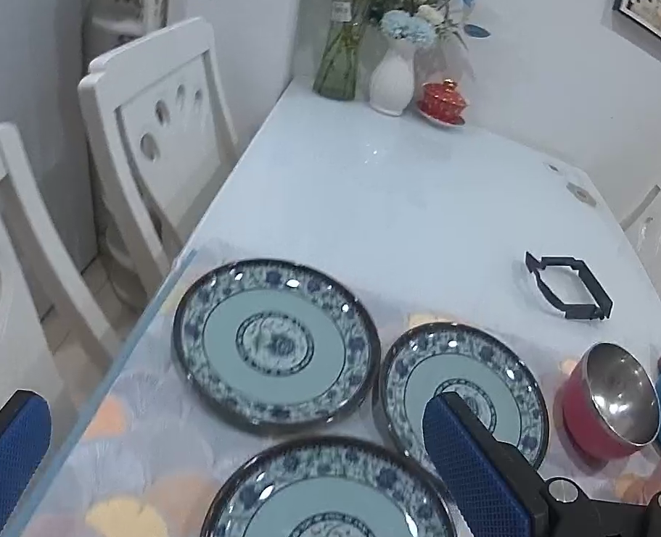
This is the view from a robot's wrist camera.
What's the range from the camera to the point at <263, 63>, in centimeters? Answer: 77.7 cm.
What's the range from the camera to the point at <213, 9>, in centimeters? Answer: 71.0 cm.
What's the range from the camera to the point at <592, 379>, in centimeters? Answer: 38.4 cm.
